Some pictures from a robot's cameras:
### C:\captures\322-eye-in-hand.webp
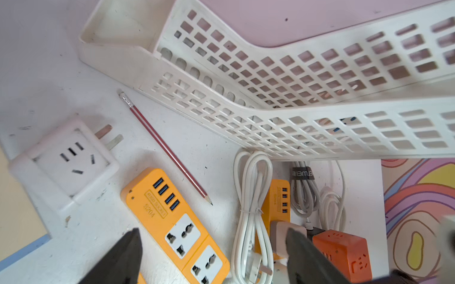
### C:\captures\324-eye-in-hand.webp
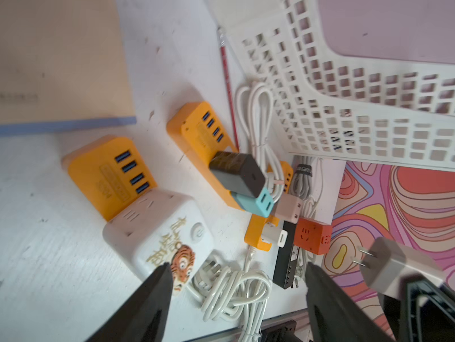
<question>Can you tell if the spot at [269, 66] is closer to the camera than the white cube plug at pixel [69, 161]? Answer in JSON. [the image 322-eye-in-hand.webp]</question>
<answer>{"value": false}</answer>
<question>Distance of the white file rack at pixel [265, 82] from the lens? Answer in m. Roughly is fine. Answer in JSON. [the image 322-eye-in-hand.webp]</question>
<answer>{"value_m": 0.30}</answer>
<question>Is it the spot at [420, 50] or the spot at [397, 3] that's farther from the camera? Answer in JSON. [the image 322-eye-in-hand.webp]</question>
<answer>{"value": "spot at [420, 50]"}</answer>
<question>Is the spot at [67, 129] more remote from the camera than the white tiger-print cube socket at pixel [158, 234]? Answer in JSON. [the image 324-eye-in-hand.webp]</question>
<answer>{"value": true}</answer>
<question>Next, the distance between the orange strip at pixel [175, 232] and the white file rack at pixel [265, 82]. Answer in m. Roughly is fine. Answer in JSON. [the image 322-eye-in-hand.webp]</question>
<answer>{"value_m": 0.23}</answer>
